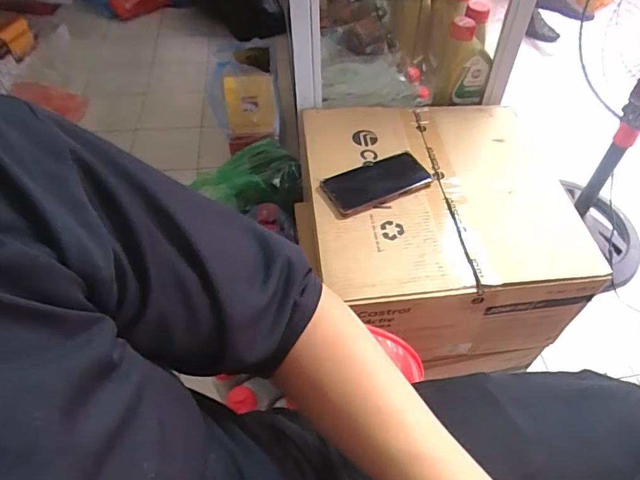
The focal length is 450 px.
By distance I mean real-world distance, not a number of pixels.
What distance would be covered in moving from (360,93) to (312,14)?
243 mm

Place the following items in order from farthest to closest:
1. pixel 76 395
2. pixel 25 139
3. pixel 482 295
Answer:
1. pixel 482 295
2. pixel 25 139
3. pixel 76 395

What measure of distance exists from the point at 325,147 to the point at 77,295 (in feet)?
2.019

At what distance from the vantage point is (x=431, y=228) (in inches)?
25.54

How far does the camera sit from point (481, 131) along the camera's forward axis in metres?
0.788

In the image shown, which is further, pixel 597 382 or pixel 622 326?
pixel 622 326

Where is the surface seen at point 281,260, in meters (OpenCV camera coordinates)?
(-0.025, 0.014, 0.323)

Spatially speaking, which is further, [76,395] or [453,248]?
[453,248]

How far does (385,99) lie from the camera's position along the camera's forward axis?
907 millimetres

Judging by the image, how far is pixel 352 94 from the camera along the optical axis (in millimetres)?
912

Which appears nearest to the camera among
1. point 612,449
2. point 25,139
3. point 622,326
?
point 25,139

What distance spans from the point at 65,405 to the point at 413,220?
548 mm

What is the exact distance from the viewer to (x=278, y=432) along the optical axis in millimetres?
415

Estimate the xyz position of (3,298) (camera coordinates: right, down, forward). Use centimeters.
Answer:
(-10.4, 1.9, 16.6)

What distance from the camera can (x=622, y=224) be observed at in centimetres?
118.1

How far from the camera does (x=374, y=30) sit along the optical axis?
996 mm

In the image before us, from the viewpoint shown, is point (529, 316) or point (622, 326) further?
point (622, 326)

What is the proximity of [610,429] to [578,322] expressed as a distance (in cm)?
72.7

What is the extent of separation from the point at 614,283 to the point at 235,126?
1147 millimetres

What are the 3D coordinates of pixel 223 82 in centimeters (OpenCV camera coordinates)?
(-25.9, -43.7, 128.6)

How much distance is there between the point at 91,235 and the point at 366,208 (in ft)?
1.606

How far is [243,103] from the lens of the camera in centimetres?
129.4

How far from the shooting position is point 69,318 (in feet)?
0.603
